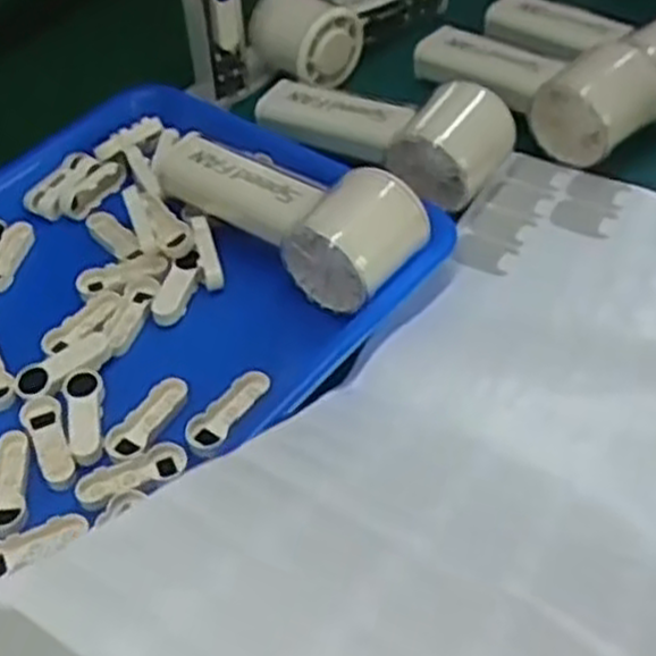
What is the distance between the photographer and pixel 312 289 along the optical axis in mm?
471

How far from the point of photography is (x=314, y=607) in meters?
0.275

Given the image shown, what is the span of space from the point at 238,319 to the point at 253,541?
0.197 metres

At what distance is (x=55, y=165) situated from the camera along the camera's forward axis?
543 mm

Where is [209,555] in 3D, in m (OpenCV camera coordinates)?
(-0.037, 0.070, 0.279)

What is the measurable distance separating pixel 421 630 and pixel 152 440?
175 millimetres

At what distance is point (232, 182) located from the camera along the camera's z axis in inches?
19.28

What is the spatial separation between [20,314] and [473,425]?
0.822ft

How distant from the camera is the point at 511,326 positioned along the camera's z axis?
1.503ft

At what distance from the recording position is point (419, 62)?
1.976ft

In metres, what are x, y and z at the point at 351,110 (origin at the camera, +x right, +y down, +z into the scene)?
(0.014, -0.130, 0.539)

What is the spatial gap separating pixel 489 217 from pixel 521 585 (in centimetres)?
24.4

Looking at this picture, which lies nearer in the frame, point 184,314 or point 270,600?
point 270,600

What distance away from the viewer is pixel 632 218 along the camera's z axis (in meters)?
0.516

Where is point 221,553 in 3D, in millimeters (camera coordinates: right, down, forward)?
(-33, 70, 283)

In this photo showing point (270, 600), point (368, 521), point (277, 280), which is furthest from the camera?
point (277, 280)

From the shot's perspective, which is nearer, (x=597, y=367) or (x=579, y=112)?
(x=597, y=367)

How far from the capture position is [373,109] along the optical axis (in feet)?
1.750

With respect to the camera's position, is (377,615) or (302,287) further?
(302,287)

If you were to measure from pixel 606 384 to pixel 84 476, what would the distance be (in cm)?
24.4

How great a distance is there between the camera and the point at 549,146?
21.68 inches

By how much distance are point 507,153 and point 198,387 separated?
0.779ft

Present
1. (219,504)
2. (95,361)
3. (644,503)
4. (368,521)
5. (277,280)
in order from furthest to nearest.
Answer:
(277,280) → (95,361) → (644,503) → (368,521) → (219,504)
